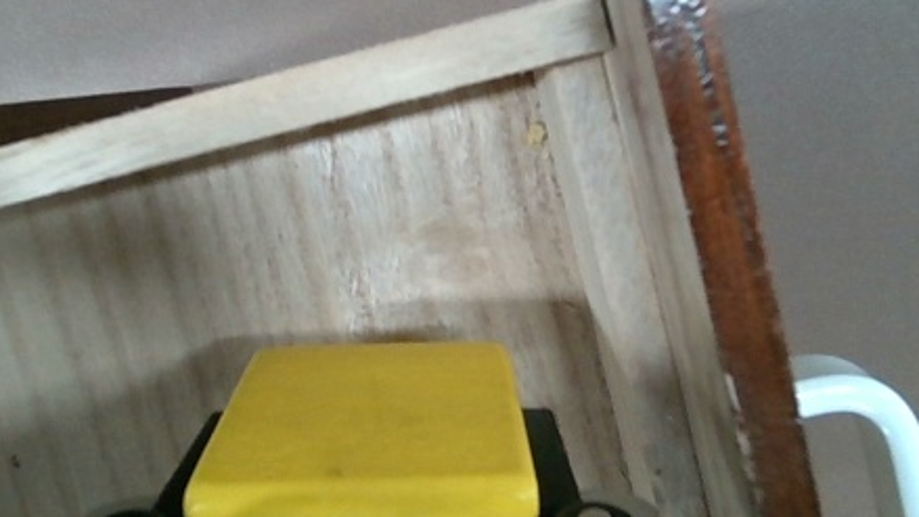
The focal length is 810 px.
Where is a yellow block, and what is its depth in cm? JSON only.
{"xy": [361, 474], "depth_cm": 11.3}
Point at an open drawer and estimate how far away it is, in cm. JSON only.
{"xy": [388, 193], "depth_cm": 16.0}
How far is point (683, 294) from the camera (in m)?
0.122
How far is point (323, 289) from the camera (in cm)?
16.3
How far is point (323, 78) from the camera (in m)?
0.135
